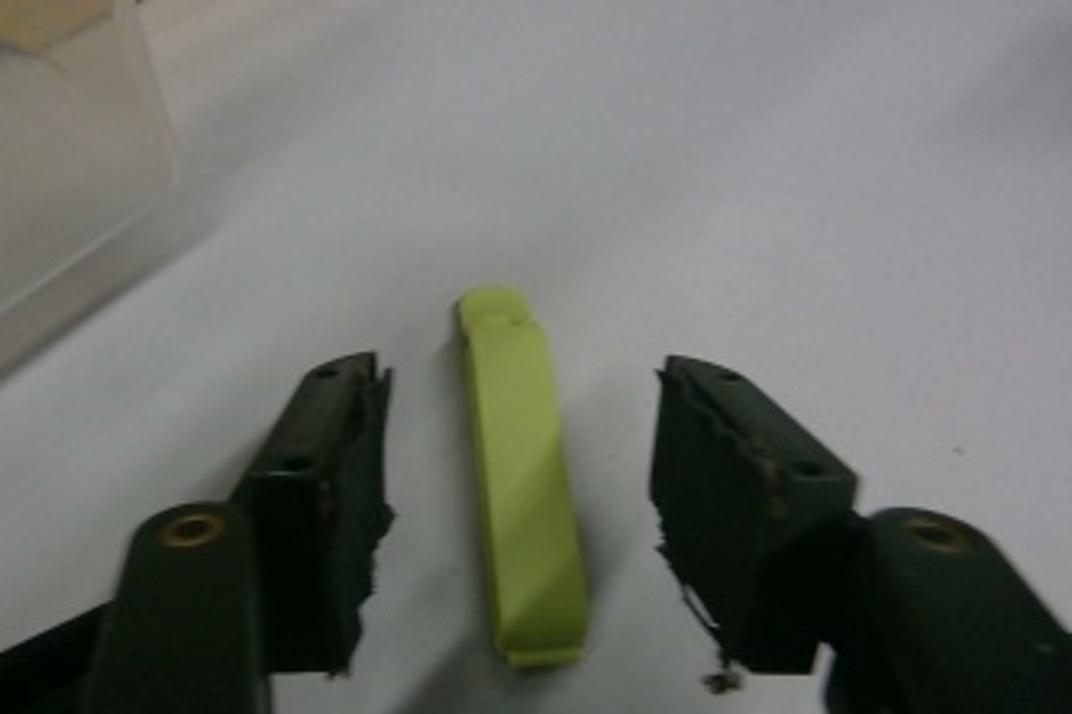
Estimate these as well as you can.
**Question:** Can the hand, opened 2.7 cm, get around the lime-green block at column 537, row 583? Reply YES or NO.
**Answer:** YES

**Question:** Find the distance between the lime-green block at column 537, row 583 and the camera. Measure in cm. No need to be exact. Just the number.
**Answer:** 10

